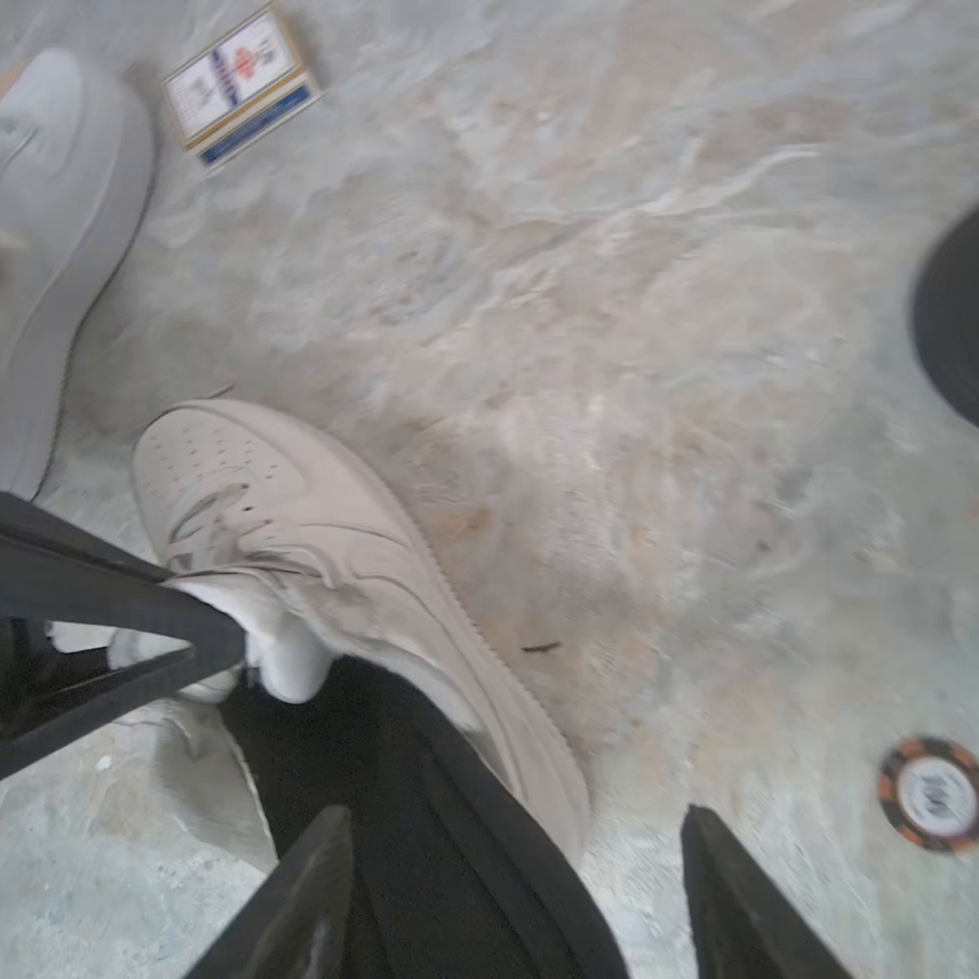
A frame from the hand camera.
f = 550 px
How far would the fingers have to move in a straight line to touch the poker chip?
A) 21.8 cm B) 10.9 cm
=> A
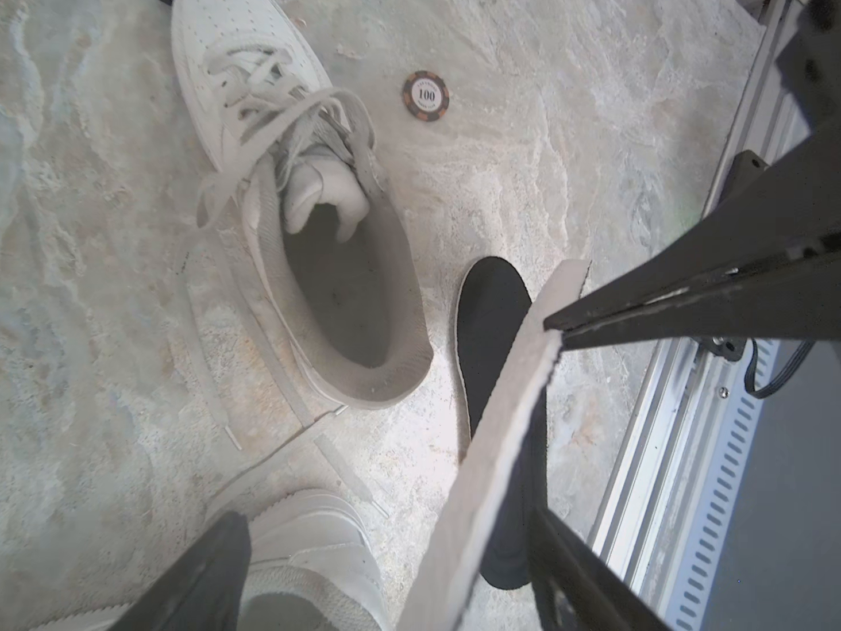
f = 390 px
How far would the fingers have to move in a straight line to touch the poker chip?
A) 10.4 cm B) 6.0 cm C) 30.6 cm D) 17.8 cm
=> C
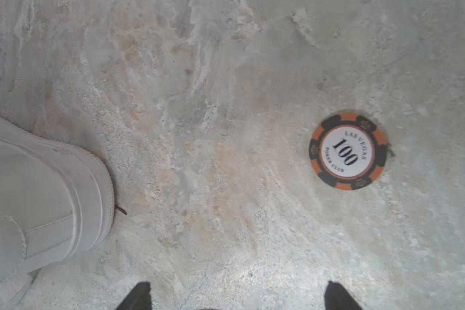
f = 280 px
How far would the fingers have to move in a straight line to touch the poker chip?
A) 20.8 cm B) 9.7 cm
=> B
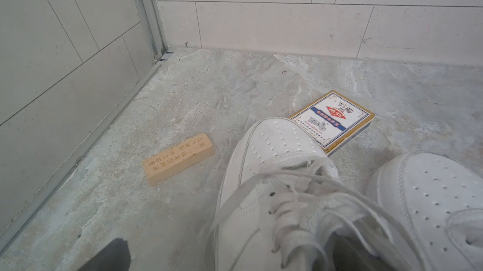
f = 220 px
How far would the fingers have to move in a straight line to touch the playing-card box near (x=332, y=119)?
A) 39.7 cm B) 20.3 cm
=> B
